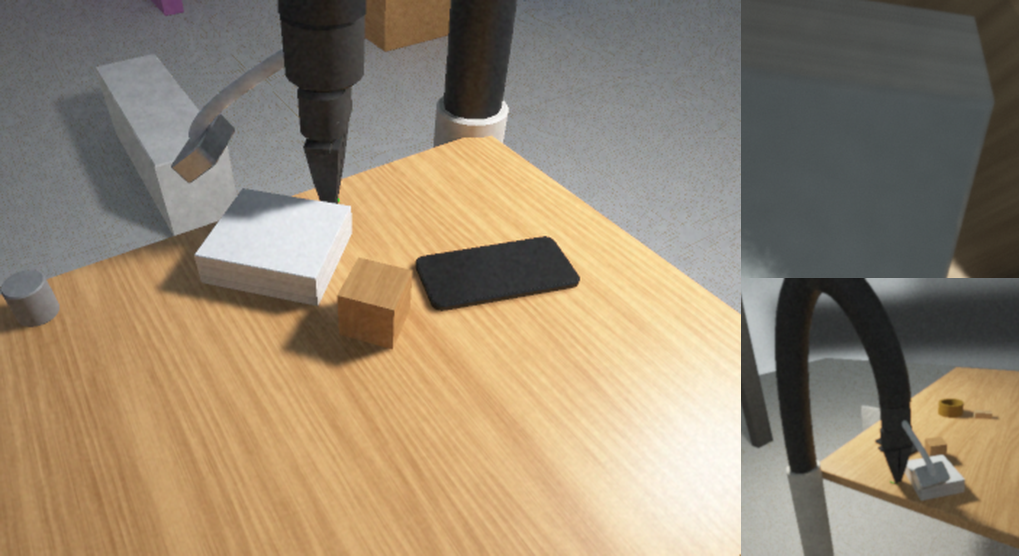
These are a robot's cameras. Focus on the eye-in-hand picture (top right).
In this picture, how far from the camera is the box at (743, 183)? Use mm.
The depth is 52mm.

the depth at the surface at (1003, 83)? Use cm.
The surface at (1003, 83) sits about 7.5cm away.

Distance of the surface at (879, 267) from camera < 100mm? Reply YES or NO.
YES.

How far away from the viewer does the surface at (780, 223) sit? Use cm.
I'd say 5.5cm.

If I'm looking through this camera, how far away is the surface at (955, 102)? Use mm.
It's roughly 41mm from the lens.

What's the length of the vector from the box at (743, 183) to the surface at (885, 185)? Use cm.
About 1.9cm apart.

